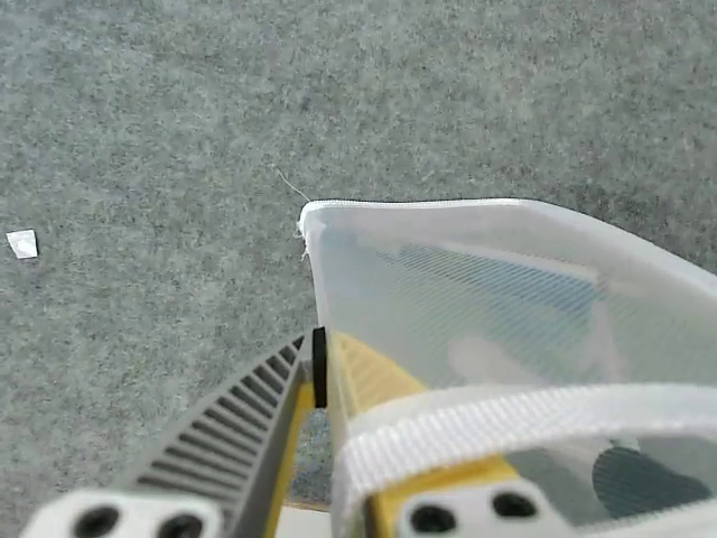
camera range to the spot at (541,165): 29 centimeters.
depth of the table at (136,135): 27 centimeters.
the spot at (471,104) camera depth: 29 centimeters.
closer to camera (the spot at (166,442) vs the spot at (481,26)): The spot at (166,442).
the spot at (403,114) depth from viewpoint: 28 centimeters.
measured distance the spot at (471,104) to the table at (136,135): 18 centimeters.
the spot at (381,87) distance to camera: 28 centimeters.
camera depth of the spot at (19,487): 26 centimeters.
